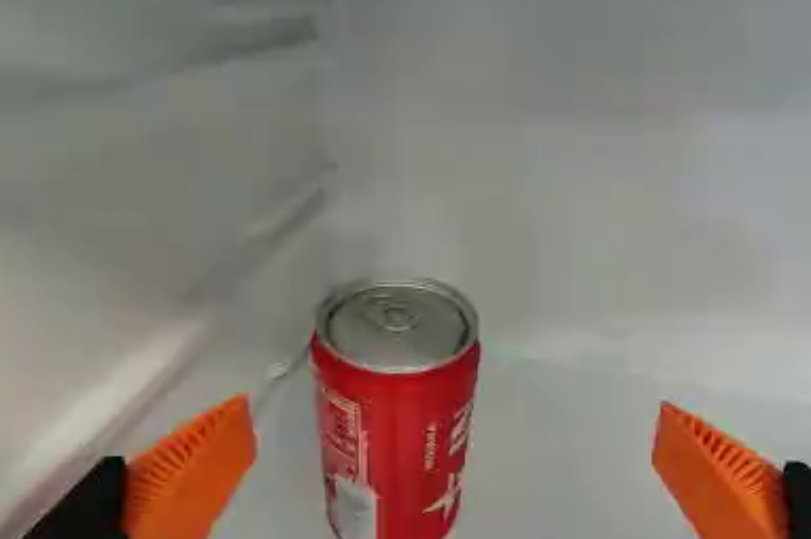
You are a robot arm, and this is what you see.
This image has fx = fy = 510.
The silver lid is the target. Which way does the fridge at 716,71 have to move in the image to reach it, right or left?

left

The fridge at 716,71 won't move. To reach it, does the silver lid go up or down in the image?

up

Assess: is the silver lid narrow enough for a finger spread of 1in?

no

